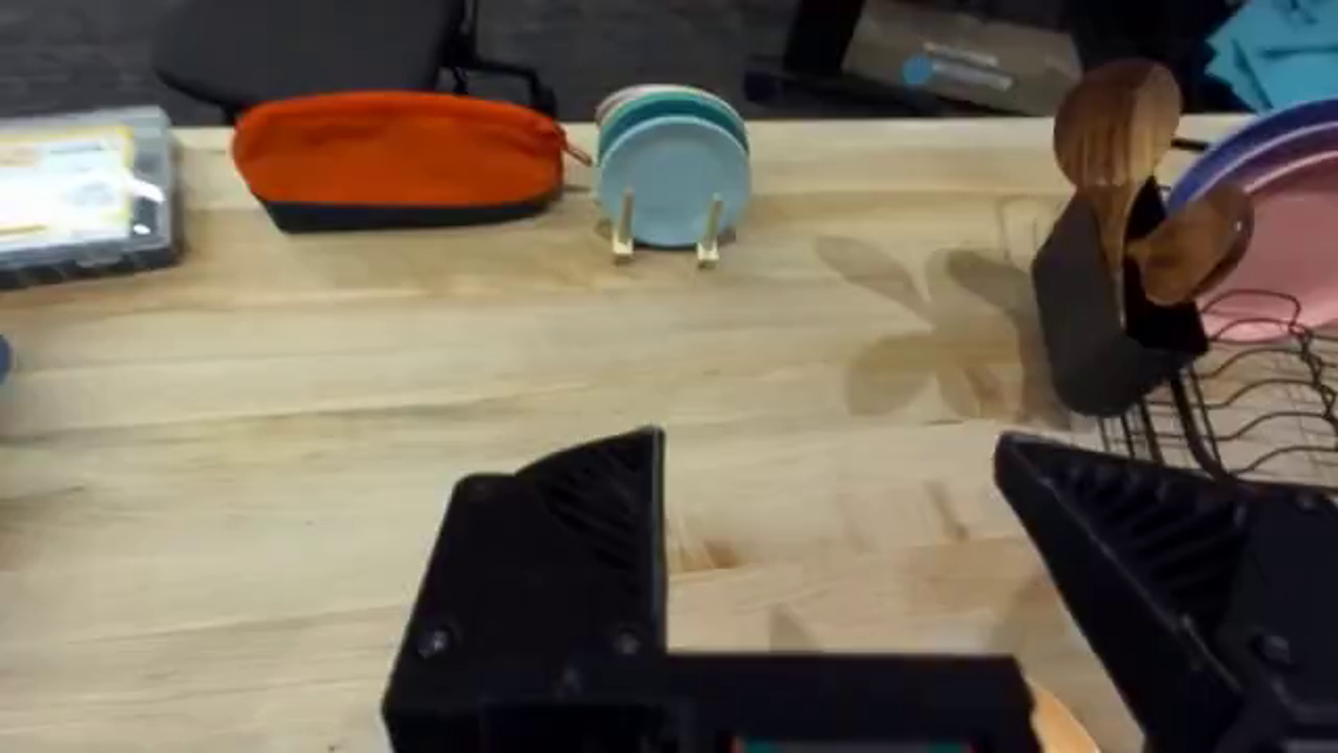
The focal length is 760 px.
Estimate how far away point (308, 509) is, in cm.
49.2
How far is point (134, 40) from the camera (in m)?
1.869
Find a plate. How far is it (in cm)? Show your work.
Pixel: (676, 157)
Edges: (601, 180), (749, 180)
Span in pixels = 749 - 601 = 148 px
Real span ≈ 11.0 cm
Distance from the camera = focal length × real span / span in pixels = 760 × 11.0 / 148 = 56.5 cm
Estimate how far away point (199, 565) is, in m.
0.468
